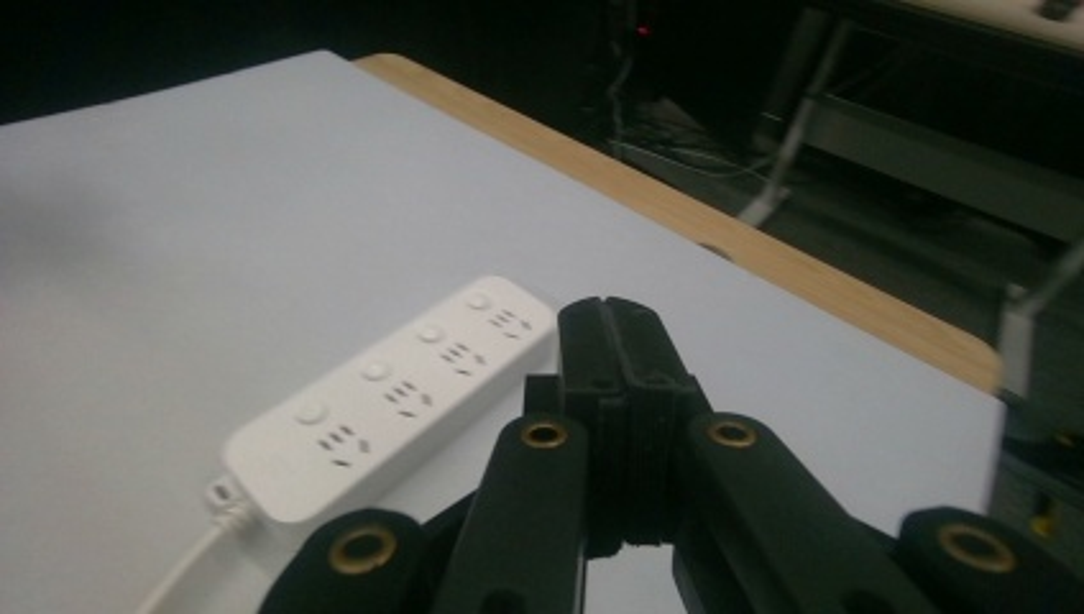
[request] Need to know how long the power strip is before moving on. Measure in cm.
[reply] About 20.5 cm.
[request] Please work out how wide the power strip is. Measure in cm.
[reply] I'd estimate 7.2 cm.
[request] Give me the depth of the power strip. Measure in cm.
[reply] I'd say 28.3 cm.
